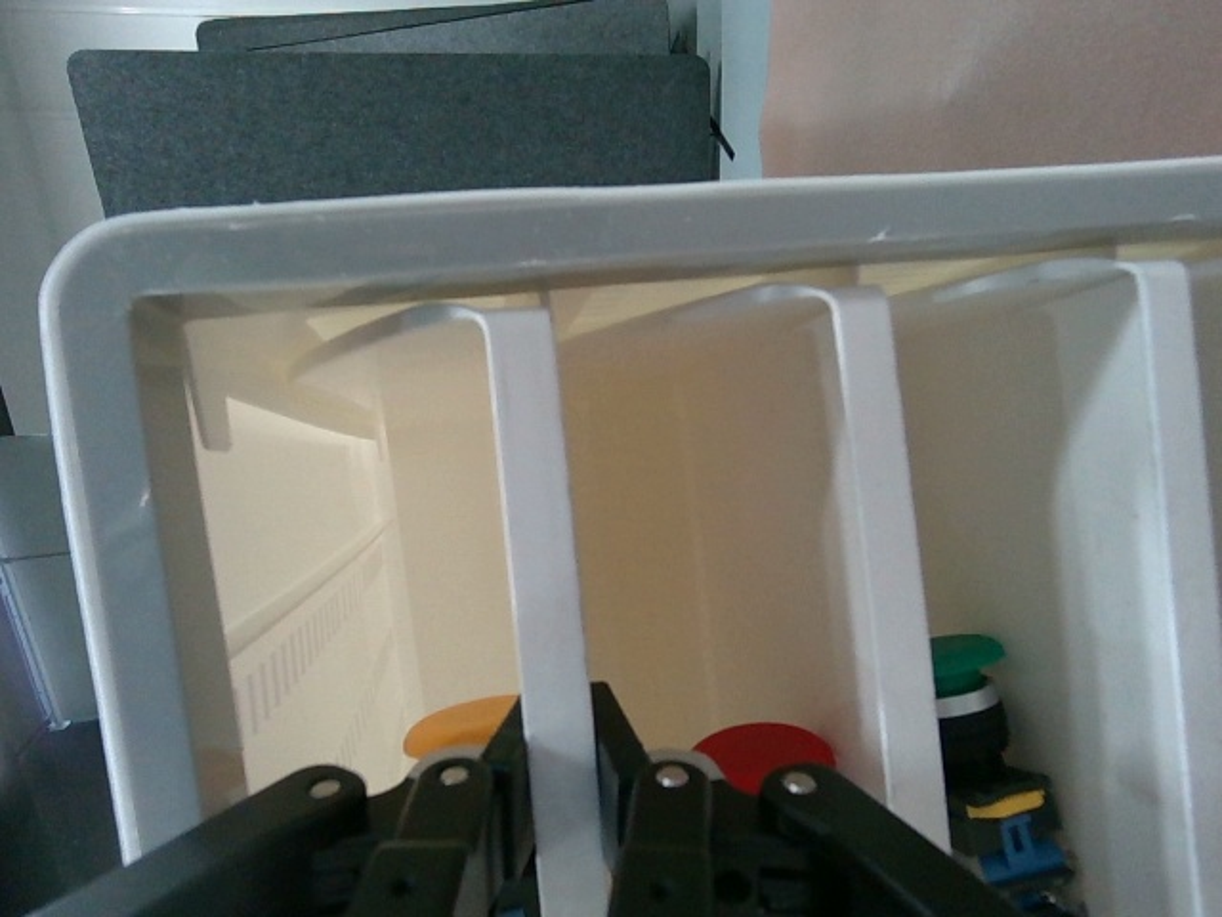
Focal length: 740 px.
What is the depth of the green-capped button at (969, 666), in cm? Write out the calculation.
Actual span ≈ 1.6 cm
Edges: (966, 635), (972, 690)
Span in pixels = √((972 − 966)² + (690 − 635)²) = 55 px
Distance from the camera = focal length × actual span ÷ span in pixels = 740 × 1.6 ÷ 55 = 21.5 cm
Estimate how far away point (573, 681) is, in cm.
12.9
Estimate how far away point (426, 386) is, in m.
0.222
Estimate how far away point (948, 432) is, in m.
0.223
